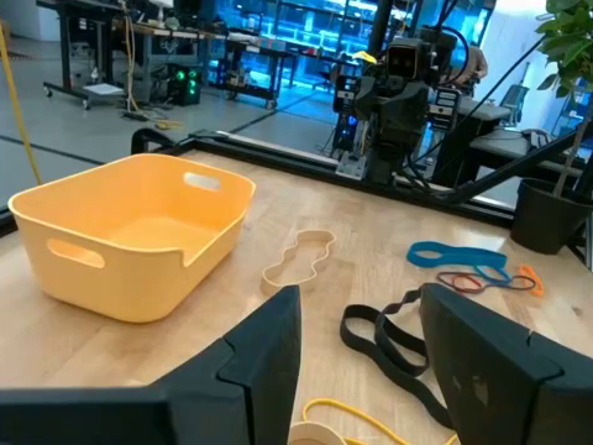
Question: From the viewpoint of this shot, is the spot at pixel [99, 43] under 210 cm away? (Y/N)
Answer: N.

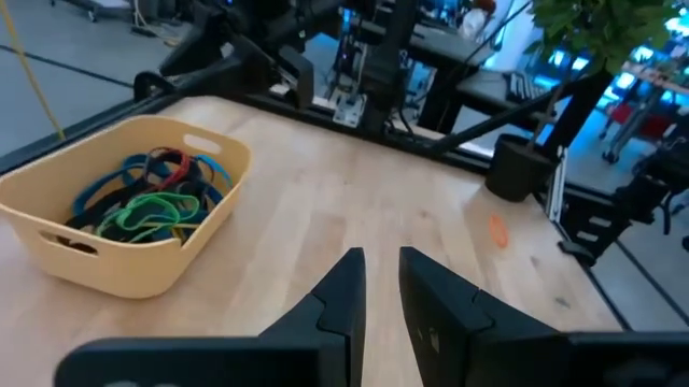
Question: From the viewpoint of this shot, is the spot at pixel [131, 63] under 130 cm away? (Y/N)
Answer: N.

